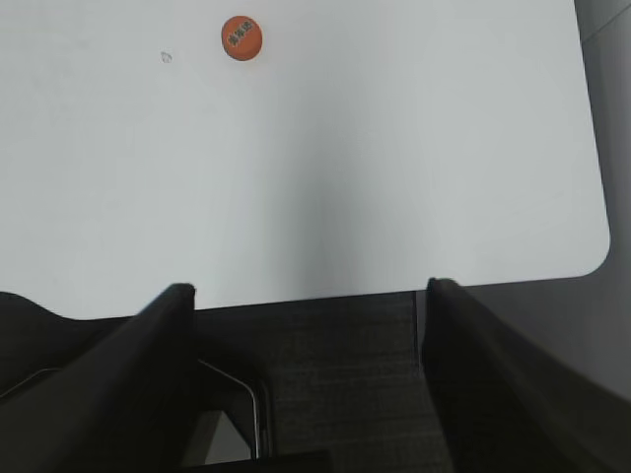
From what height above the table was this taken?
34.5 cm.
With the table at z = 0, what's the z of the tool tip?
22.2 cm.
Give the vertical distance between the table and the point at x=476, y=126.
0.0 cm.
